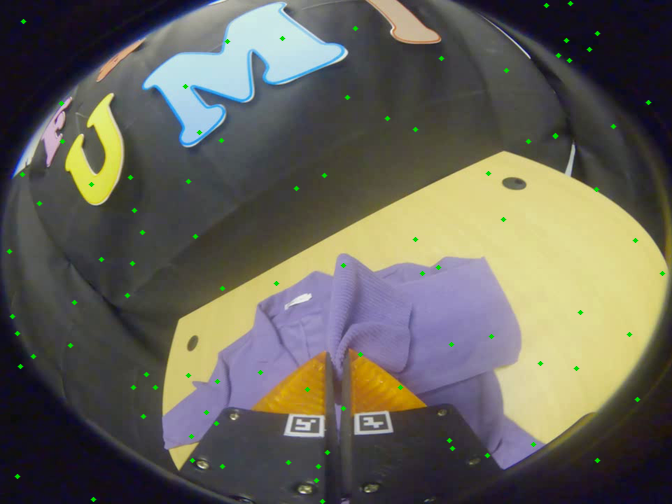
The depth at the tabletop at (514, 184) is 13.3 inches.
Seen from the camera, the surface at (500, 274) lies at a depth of 9.3 inches.
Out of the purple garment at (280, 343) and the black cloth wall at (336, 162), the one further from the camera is the black cloth wall.
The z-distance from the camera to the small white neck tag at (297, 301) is 14.7 inches.
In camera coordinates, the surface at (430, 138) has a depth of 16.1 inches.
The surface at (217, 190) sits 15.9 inches from the camera.
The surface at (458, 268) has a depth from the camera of 9.4 inches.
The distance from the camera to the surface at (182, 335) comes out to 20.3 inches.
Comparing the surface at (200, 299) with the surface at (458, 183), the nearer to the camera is the surface at (458, 183).
